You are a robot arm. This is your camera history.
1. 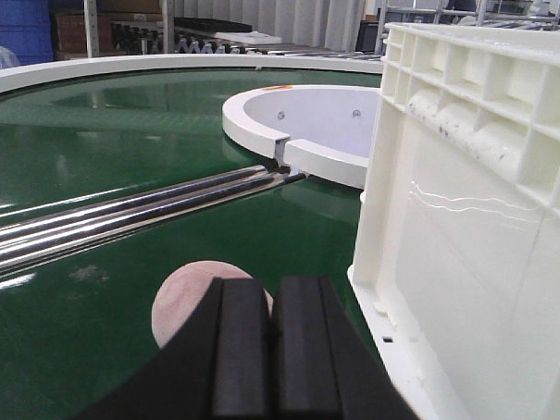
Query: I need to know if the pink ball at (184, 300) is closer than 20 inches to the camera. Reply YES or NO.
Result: YES
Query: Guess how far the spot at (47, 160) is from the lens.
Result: I'd say 25 inches.
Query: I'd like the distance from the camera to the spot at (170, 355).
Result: 3 inches, roughly.
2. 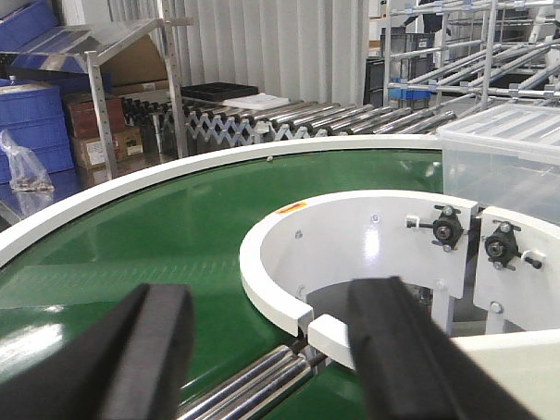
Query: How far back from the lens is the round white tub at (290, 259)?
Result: That's 41 inches.
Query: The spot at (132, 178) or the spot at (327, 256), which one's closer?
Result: The spot at (327, 256) sits closer.
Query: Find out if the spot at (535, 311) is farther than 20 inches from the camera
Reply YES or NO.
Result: YES
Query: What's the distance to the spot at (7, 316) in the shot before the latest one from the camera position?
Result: 14 inches.
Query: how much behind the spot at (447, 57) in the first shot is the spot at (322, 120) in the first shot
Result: Estimated 34 inches.
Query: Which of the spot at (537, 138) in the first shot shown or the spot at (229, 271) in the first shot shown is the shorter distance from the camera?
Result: the spot at (537, 138) in the first shot shown
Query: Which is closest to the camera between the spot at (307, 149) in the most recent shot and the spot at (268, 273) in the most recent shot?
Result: I'd say the spot at (268, 273) in the most recent shot.
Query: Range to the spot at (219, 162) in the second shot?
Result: The spot at (219, 162) in the second shot sits about 59 inches away.
